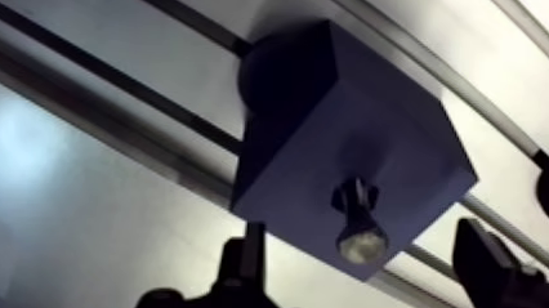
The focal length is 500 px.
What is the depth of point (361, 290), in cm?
31.7
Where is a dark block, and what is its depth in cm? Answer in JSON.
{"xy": [346, 123], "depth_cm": 17.8}
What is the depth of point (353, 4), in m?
0.223
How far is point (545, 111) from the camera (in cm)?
24.4
